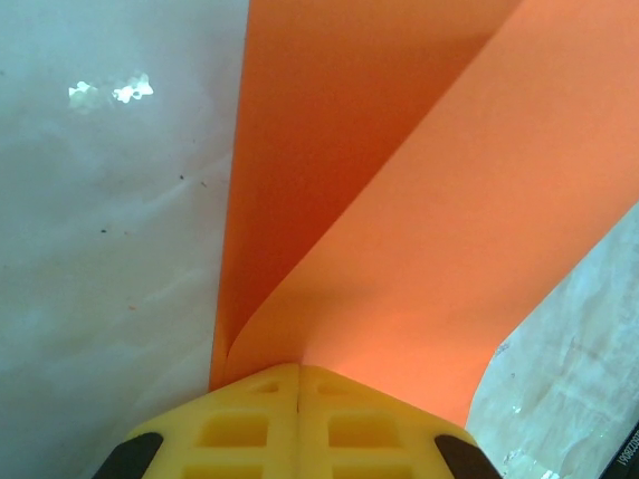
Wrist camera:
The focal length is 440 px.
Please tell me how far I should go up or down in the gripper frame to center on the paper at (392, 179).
0.040 metres up
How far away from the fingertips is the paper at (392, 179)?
0.049 metres
